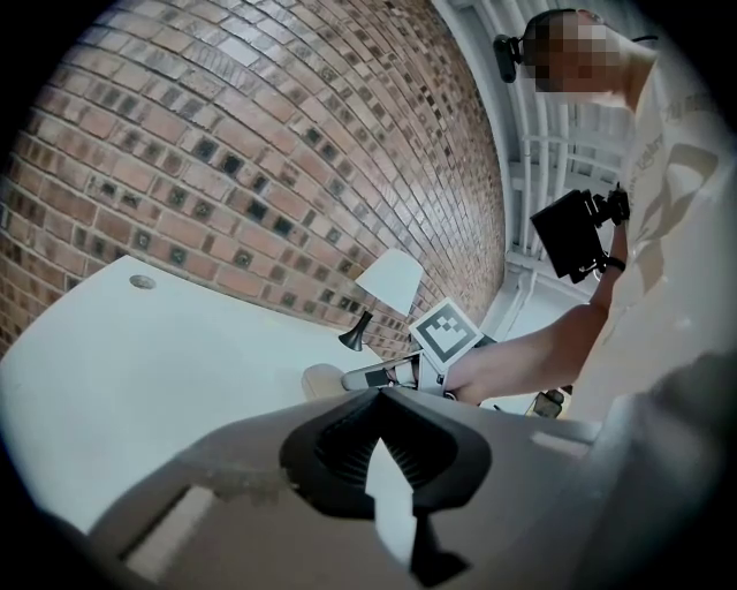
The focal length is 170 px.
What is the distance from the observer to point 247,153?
281 mm

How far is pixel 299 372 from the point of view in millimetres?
322

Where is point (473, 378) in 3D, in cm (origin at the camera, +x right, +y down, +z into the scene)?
(11.8, 9.4, 17.3)

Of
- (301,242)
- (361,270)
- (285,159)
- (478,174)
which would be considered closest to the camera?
(285,159)

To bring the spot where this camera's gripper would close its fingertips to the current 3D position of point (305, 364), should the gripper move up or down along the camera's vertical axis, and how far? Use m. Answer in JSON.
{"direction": "down", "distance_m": 0.096}

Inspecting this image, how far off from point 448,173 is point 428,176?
170 millimetres

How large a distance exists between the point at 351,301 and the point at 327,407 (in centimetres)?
60.1

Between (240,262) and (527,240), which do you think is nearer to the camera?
(240,262)

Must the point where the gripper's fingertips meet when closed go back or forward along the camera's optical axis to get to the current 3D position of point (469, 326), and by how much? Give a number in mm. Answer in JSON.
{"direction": "forward", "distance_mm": 72}

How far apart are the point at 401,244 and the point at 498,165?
124.8 cm

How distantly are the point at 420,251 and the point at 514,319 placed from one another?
2400mm

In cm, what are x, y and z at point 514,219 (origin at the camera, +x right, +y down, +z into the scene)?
(182.4, -99.9, 175.0)

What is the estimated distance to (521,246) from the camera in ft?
6.649

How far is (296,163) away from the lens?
360 mm

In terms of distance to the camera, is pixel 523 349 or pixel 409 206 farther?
pixel 409 206

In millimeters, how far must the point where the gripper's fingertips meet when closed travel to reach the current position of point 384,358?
970

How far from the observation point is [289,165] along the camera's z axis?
13.90 inches

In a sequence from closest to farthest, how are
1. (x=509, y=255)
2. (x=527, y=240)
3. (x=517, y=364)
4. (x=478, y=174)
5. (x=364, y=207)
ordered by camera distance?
(x=517, y=364) → (x=364, y=207) → (x=478, y=174) → (x=527, y=240) → (x=509, y=255)

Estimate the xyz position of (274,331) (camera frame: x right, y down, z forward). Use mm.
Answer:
(-241, 85, 397)

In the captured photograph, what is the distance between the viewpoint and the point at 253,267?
1.338 feet

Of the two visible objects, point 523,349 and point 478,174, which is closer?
point 523,349

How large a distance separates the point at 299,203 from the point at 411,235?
0.486m

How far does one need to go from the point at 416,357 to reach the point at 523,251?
106.20 inches

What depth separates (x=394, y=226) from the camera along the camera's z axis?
25.65 inches

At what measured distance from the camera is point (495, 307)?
8.311 ft

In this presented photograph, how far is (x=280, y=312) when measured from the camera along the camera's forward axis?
50.5 cm

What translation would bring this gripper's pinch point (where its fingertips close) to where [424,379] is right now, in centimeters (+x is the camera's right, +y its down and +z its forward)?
(5.0, 3.7, 6.7)
